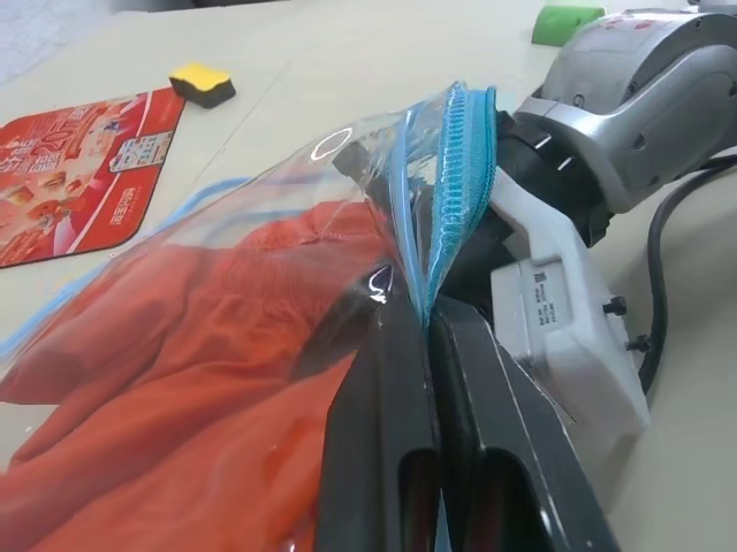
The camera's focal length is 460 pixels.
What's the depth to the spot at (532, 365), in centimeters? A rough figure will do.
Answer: 10 centimeters
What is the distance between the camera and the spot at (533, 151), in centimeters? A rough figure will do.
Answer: 16 centimeters
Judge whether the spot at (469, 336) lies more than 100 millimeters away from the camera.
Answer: No
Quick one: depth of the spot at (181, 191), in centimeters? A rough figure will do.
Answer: 36 centimeters
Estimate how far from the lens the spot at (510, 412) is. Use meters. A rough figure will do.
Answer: 0.06 meters
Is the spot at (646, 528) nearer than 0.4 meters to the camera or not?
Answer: Yes
